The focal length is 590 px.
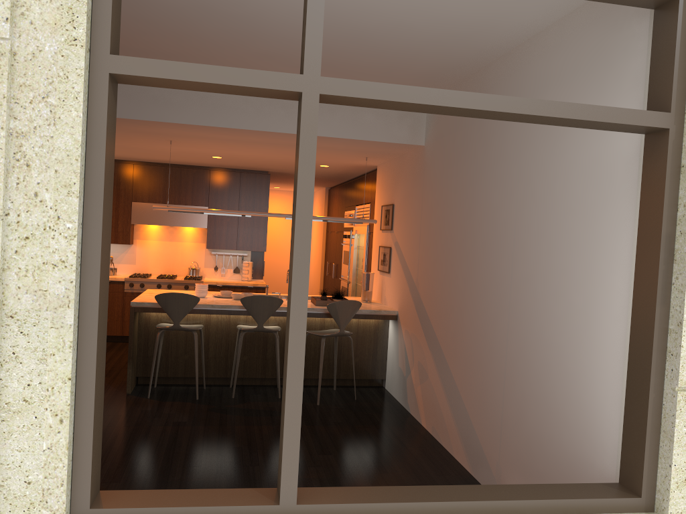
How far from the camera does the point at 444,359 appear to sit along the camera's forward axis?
4938 millimetres

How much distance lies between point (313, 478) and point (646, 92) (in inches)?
122

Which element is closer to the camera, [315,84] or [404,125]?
[315,84]

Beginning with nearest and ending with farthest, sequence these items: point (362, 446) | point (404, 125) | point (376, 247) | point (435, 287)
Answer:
point (362, 446) → point (435, 287) → point (404, 125) → point (376, 247)

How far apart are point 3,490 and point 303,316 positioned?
1169 millimetres

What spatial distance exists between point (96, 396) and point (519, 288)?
2.59m

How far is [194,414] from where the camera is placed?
532cm

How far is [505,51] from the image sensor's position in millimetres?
4056

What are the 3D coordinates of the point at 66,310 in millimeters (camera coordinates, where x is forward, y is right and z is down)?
(2021, -940, 181)

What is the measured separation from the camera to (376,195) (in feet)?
24.7

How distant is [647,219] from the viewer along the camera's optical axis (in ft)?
8.32

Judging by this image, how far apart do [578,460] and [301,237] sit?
1.95 metres

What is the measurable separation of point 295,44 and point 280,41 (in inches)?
4.4

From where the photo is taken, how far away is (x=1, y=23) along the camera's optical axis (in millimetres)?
1930

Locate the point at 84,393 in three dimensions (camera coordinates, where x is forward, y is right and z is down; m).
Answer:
(2.09, -0.91, 0.48)

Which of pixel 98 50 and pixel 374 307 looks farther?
pixel 374 307

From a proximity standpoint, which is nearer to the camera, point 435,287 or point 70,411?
point 70,411

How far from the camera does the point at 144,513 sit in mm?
2144

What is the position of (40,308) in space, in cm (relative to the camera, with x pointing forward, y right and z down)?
(201, -102, 17)

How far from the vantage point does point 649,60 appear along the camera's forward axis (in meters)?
2.70

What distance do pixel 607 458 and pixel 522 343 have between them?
97 centimetres

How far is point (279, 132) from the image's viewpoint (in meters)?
5.46

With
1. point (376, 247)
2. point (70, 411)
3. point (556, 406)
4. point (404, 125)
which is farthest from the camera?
point (376, 247)
